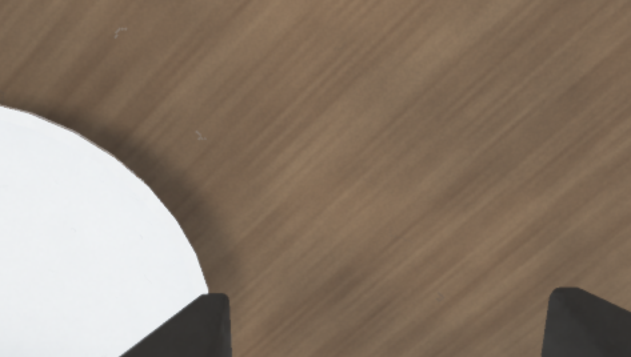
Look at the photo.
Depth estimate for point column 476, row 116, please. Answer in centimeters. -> roughly 21.5 centimetres
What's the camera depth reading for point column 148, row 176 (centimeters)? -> roughly 22.0 centimetres
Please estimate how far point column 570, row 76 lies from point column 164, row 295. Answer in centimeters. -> roughly 11.3 centimetres
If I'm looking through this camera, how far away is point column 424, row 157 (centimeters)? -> roughly 22.0 centimetres
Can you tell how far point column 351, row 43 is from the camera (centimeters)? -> roughly 20.5 centimetres
